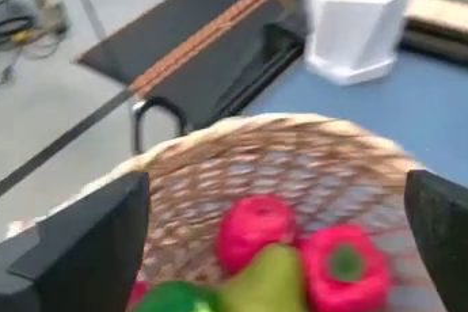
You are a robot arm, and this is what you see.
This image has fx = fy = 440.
[INFO] fingertips to the pear located at (262,295): 0.24 metres
